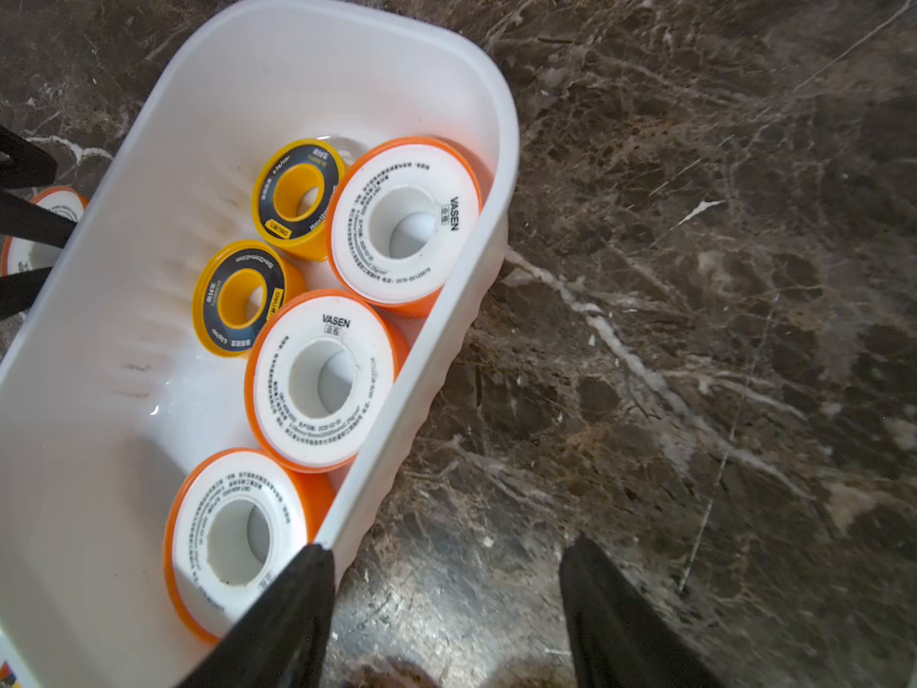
(1) Calculate the gripper-frame translation, excluding approach, that aligns the gripper with the white spool located at (408,204). Answer in millimeters. No need to be exact. Tell me briefly.
Solution: I'd say 19 millimetres left and 62 millimetres up.
(2) so is the sealing tape located at (248,512) left of the tool tip or what
Reply YES or NO.
Solution: YES
(3) Still short of the sealing tape located at (248,512) after the jaws advance 43 millimetres straight ahead? Reply YES or NO.
Solution: YES
(4) By how much should the gripper move forward to bring its tips level with the white spool located at (408,204) (millimeters)? No need to be exact. Tell me briefly.
Solution: Around 118 millimetres forward.
